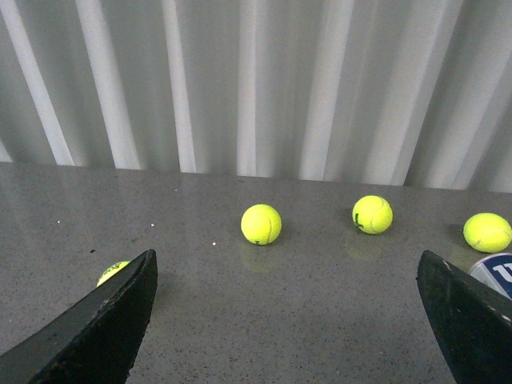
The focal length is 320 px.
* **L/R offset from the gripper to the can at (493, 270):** 9.3in right
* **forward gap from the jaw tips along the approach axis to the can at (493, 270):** 6.6in
